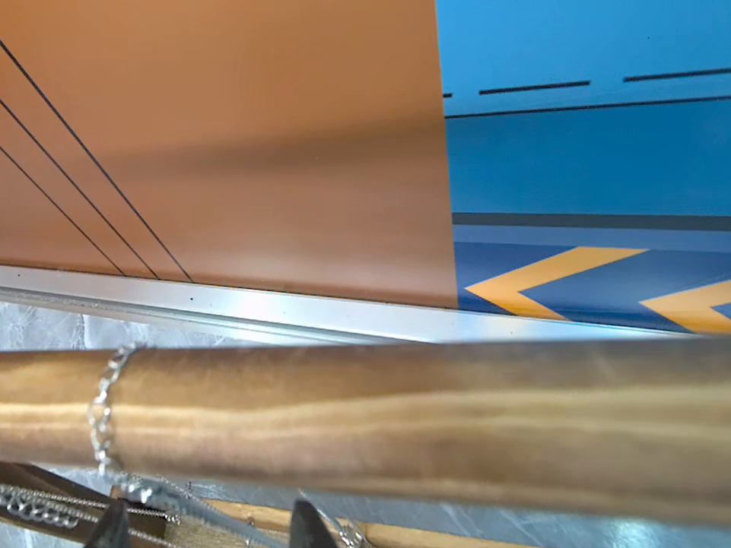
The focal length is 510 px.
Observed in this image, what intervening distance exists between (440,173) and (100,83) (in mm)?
174

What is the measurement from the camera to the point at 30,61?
22.2 centimetres

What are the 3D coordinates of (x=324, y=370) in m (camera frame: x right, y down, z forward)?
(-0.006, 0.012, 0.069)

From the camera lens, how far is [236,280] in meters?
0.395

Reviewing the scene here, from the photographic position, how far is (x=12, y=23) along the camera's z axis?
20.2cm

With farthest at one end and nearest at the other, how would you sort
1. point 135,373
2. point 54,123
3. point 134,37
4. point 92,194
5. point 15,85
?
point 92,194
point 54,123
point 15,85
point 134,37
point 135,373

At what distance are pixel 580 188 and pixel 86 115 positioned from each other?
24.7 centimetres

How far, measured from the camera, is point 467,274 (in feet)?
1.097

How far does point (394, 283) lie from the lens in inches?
14.01

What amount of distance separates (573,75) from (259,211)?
17.2cm

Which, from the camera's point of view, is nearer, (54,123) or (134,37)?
(134,37)

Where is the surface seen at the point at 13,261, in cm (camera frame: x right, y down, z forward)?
(-35.7, -1.0, 45.1)

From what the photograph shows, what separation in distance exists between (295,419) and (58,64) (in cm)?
24.1

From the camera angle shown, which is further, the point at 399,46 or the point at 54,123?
the point at 54,123

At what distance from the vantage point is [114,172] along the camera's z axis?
29.6cm

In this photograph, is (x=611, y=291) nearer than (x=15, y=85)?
No

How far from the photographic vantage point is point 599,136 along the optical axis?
23.3 cm

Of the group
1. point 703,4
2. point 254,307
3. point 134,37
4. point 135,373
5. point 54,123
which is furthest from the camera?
point 254,307

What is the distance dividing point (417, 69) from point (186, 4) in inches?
3.74

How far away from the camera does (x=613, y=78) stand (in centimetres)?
20.9

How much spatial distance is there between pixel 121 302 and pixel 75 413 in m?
0.366

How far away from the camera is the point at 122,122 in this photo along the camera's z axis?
0.836 feet

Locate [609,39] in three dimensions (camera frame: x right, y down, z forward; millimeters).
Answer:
(76, -73, 196)
